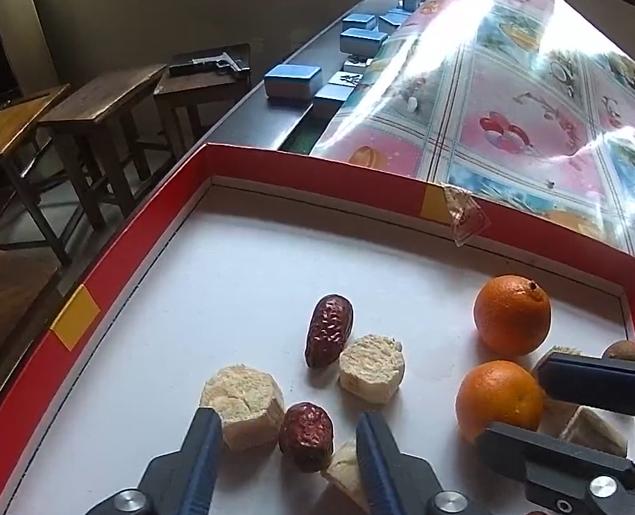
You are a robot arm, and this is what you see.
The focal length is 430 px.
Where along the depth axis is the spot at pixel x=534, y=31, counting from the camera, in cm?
38.9 centimetres

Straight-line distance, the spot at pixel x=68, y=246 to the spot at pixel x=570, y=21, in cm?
147.4 centimetres

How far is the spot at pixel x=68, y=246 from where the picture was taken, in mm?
1277 millimetres

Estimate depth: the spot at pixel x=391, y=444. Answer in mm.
97 millimetres

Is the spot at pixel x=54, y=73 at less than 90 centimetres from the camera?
nope

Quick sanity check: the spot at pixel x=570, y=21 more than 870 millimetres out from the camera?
nope

